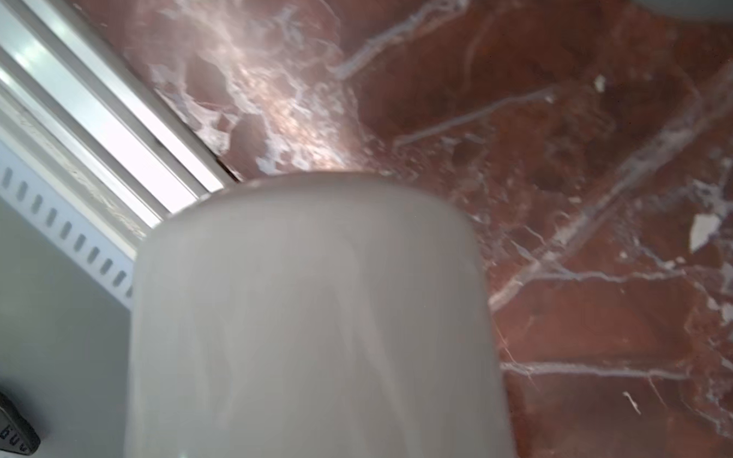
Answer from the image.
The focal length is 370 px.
> Estimate the extra distance from the camera to pixel <653, 331> compared with pixel <573, 173>.
Something like 0.027m.
> How much is the distance from pixel <665, 227> to pixel <653, 119>?
About 0.047m apart.
> Not the pixel distance, the real one: how far is pixel <573, 173> from pixel <28, 447>?
Close to 0.516m.
> Can you tell how far pixel <653, 119> is from the camera?
About 0.163m.
> Pixel <726, 78> or pixel <665, 227>: which one is nearer the camera?
Pixel <726, 78>.
> Say the depth of pixel <229, 26>.
0.164m from the camera.
> distance camera pixel <28, 447>
It's roughly 0.325m from the lens.
